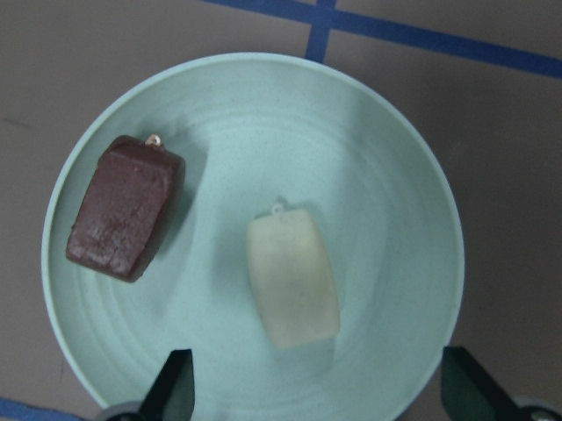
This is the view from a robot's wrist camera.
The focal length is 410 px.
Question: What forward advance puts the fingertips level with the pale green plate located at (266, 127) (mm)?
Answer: Around 56 millimetres forward.

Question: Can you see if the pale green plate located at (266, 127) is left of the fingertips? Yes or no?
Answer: yes

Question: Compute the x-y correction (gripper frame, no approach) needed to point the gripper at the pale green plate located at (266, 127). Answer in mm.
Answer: Move the gripper 21 millimetres left and 95 millimetres up.

